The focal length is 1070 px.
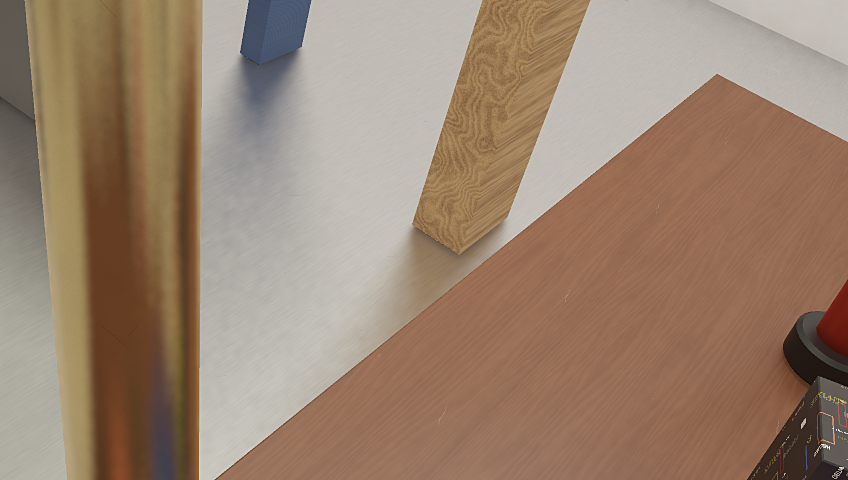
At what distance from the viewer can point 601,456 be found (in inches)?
32.09

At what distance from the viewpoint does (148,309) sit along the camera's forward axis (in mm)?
362

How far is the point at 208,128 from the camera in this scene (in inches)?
84.79

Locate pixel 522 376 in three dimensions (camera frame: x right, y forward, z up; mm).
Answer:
(80, 862, -110)

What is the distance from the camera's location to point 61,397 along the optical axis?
0.396 m

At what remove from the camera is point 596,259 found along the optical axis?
3.330ft

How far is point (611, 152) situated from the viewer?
98.16 inches

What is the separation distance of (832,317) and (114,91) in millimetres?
773

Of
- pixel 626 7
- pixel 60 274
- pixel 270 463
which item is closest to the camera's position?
pixel 60 274

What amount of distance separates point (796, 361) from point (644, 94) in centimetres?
190.1

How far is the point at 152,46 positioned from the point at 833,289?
3.019 ft

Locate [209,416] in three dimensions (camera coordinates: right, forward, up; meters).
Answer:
(-0.318, 1.580, -0.262)

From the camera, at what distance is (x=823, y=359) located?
929 mm

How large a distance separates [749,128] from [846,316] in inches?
17.54

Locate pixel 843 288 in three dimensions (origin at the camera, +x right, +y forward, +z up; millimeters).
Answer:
(365, 926, -42)

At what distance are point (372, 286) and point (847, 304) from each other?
1087mm

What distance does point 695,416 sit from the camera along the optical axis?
878mm

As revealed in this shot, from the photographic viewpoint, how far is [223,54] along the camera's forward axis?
2392mm

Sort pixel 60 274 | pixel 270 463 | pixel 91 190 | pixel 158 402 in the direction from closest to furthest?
pixel 91 190
pixel 60 274
pixel 158 402
pixel 270 463

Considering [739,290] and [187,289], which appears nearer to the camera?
[187,289]

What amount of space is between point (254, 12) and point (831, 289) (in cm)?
157.8
